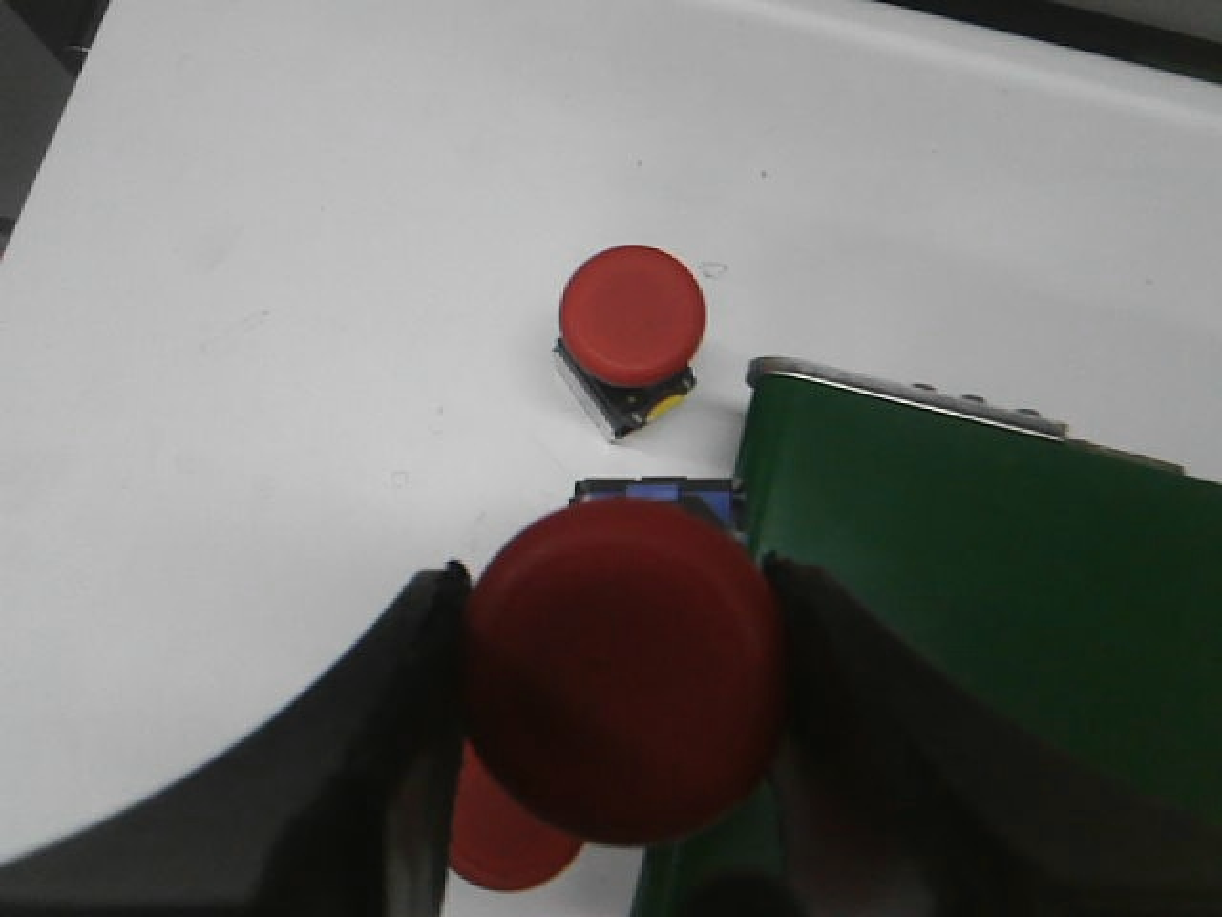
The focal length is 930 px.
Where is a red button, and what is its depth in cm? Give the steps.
Position in the image: (631, 304)
Opposite edges: (560, 317), (703, 317)
Span in pixels = 703 − 560 = 143 px
Actual span ≈ 3.7 cm
Depth = focal length × actual span ÷ span in pixels = 930 × 3.7 ÷ 143 = 24.1 cm
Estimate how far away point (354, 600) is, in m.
0.29
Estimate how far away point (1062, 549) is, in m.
0.24
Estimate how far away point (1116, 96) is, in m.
0.34
